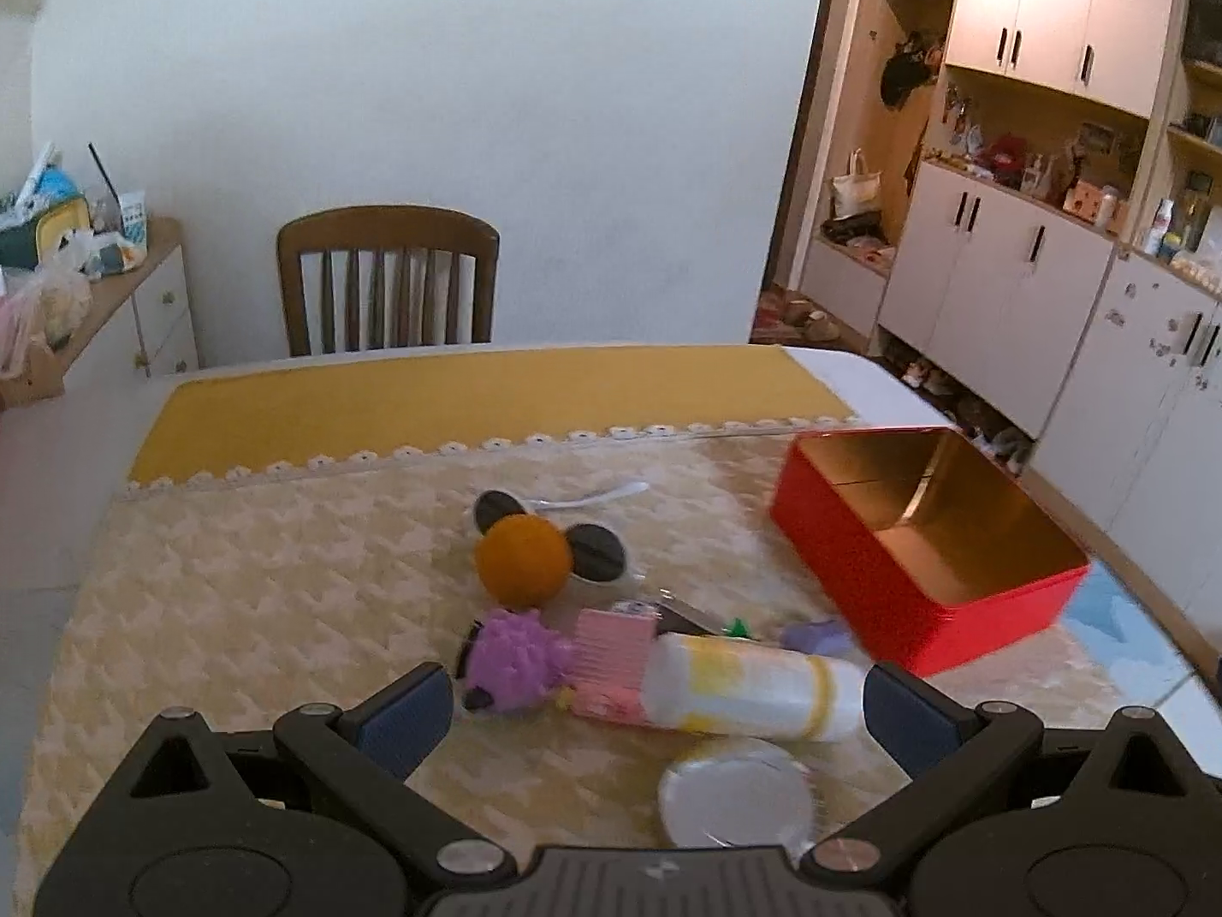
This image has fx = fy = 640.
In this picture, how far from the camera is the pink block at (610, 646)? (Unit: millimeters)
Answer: 329 mm
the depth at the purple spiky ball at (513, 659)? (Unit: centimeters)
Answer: 28.5 cm
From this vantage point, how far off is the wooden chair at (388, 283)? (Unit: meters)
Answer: 1.105 m
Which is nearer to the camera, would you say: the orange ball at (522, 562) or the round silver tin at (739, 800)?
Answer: the round silver tin
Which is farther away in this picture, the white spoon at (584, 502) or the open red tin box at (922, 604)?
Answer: the white spoon
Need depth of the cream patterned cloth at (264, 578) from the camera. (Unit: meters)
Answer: 0.341 m
